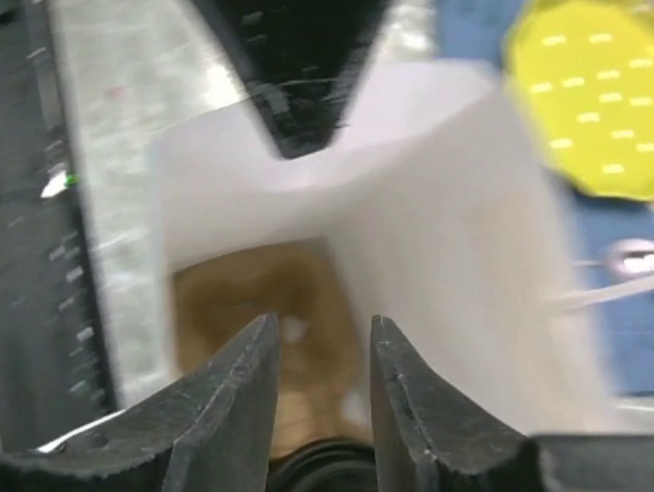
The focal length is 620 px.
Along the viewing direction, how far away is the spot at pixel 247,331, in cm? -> About 13.3 cm.
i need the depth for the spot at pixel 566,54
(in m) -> It's 0.514 m away.
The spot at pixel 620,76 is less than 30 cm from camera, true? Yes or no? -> No.
